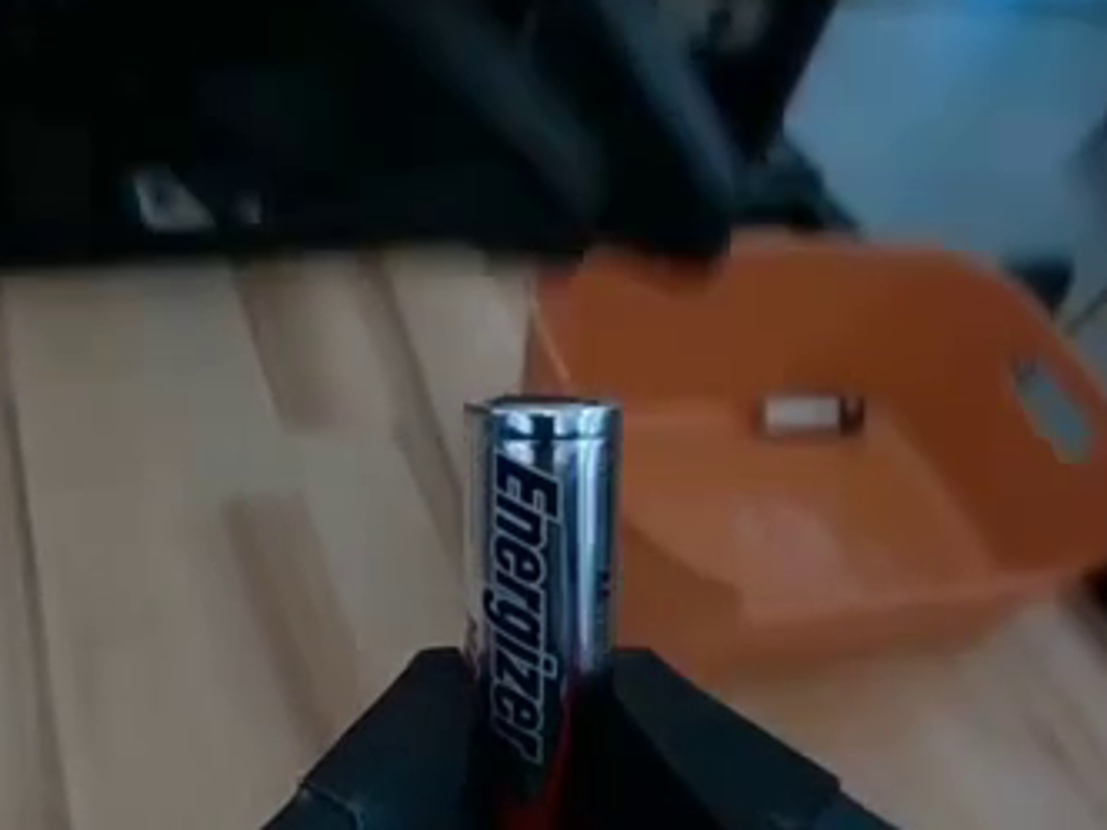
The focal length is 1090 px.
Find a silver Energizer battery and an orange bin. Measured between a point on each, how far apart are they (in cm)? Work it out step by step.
Silver Energizer battery: at (538, 515), depth ≈ 9.0 cm
Orange bin: at (815, 548), depth ≈ 40.9 cm
Gap in the image plane ≈ 14.1 cm
Depth gap = 40.9 - 9.0 = 31.9 cm
Distance = sqrt(gap in the image plane^2 + depth gap^2) = sqrt(14.1^2 + 31.9^2) = 34.9 cm
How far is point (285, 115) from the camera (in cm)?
13.3
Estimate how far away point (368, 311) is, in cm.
45.2
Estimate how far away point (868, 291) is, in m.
0.42
